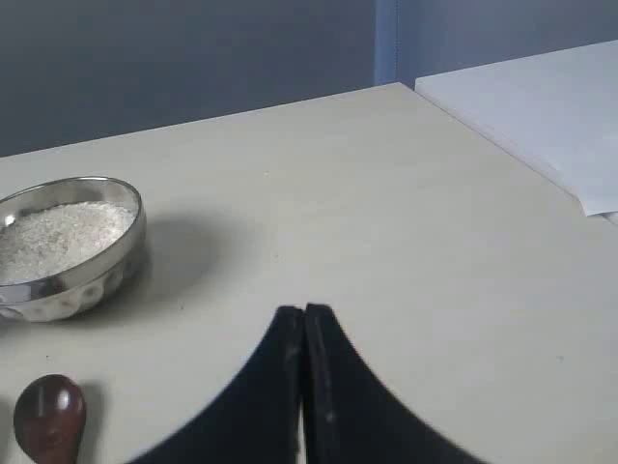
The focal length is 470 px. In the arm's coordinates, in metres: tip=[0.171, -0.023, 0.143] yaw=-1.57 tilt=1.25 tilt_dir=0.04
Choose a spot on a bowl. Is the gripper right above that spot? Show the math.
Bowl: at (68, 247)
Going straight down, the gripper lands: below the picture
Offset right in the picture ≈ -0.209 m
Offset up in the picture ≈ 0.214 m
Picture right, in the arm's axes = (cos(yaw), sin(yaw)) = (cos(-1.57), sin(-1.57)) = (0.001, -1.000)
Picture up, in the arm's axes = (-sin(yaw), cos(yaw)) = (1.000, 0.001)
Move = offset right · picture right + offset up · picture up = -0.209 · (0.001, -1.000) + 0.214 · (1.000, 0.001) = (0.214, 0.209) m
New position = tip + move = (0.171, -0.023) + (0.214, 0.209) = (0.385, 0.186) m
Length of the move = √(0.214² + 0.209²) = 0.299 m
Lined up (within 0.02 m)? 0.299 ≥ 0.02, so no
